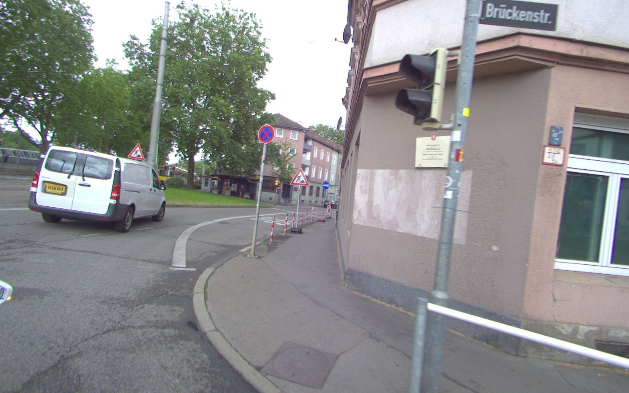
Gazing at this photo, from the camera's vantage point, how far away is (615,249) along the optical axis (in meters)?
3.88

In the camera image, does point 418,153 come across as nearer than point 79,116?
Yes

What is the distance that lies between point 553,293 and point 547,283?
133mm

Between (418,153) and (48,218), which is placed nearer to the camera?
(418,153)

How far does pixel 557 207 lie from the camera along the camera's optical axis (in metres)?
3.56

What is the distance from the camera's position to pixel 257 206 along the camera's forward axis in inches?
1237

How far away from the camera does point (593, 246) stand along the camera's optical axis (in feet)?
13.0

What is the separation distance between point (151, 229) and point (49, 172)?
10.0 ft

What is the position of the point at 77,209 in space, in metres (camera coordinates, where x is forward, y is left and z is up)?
(7.26, 5.36, -0.08)

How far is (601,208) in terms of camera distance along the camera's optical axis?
396 centimetres

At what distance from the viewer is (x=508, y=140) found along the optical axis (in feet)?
12.4

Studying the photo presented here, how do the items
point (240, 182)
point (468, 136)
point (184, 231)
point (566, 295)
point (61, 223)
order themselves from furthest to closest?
point (240, 182) > point (184, 231) > point (61, 223) > point (566, 295) > point (468, 136)

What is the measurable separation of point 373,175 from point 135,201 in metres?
6.86

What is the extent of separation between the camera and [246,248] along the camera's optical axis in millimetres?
8562

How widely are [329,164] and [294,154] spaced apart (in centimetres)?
2321

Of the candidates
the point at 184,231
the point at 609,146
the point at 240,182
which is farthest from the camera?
the point at 240,182

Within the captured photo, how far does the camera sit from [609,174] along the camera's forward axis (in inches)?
152

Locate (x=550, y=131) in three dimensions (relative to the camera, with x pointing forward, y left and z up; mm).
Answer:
(3532, -2563, 773)

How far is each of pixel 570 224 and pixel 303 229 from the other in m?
12.4

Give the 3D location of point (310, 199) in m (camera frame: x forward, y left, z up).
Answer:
(63.60, 1.04, 1.06)

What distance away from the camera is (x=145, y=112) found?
97.6 ft

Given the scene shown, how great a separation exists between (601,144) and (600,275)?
1.50 metres

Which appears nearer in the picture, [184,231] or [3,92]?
[184,231]
